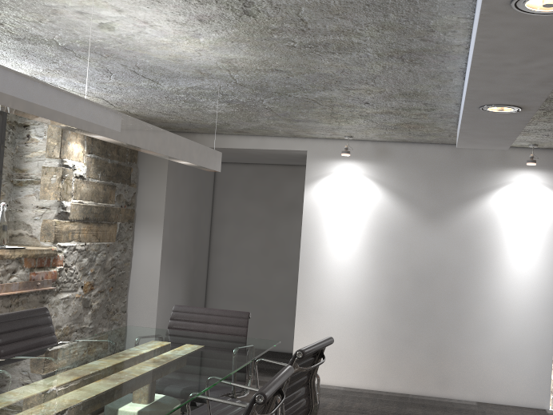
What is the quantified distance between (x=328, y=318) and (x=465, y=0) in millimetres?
4132

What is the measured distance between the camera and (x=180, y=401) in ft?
8.14

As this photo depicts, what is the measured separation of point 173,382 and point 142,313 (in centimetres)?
390

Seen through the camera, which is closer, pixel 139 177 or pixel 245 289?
pixel 139 177

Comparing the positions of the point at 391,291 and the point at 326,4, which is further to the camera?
the point at 391,291

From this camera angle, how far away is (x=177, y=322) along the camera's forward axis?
4165 mm

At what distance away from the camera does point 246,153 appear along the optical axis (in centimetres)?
678

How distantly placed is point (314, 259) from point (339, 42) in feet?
11.0

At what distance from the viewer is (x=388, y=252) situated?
6.08 m

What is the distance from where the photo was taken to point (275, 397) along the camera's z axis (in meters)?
2.58

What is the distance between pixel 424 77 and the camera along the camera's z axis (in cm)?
357

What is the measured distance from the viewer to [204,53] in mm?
3443

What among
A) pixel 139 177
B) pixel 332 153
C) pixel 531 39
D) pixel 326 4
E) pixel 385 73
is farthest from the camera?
pixel 139 177

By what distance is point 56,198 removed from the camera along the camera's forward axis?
5.32 m

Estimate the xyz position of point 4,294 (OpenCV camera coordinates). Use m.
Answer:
(-1.74, 0.56, 4.61)

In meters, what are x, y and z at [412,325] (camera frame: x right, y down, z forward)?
(1.16, 1.00, 6.00)

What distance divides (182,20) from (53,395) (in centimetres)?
152

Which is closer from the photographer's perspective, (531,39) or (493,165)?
(531,39)

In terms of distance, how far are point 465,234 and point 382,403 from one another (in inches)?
61.6

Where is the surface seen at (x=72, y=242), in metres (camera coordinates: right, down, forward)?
(-1.57, 0.27, 5.53)

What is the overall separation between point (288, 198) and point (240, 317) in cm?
368

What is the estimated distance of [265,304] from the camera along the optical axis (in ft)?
25.3

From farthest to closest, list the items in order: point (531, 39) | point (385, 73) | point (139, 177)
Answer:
point (139, 177) > point (385, 73) > point (531, 39)
